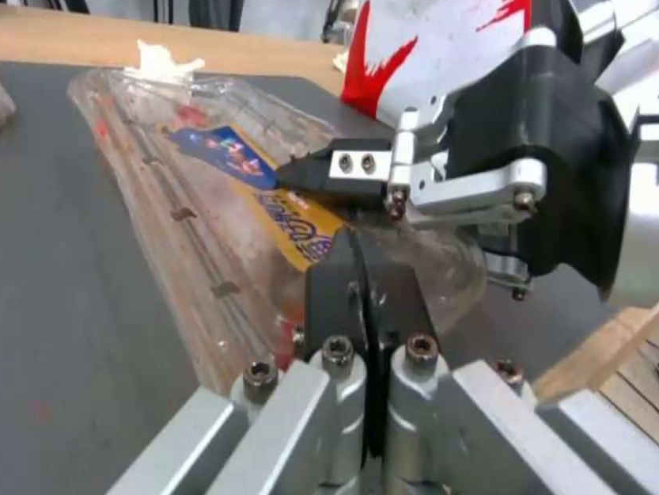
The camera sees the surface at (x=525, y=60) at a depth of 10.5 cm.
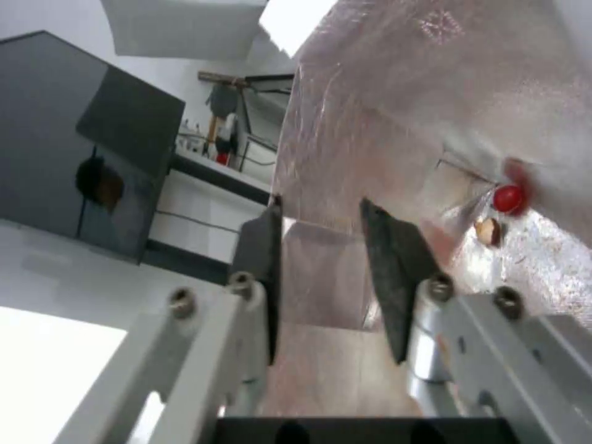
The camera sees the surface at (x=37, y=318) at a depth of 67.7 cm.
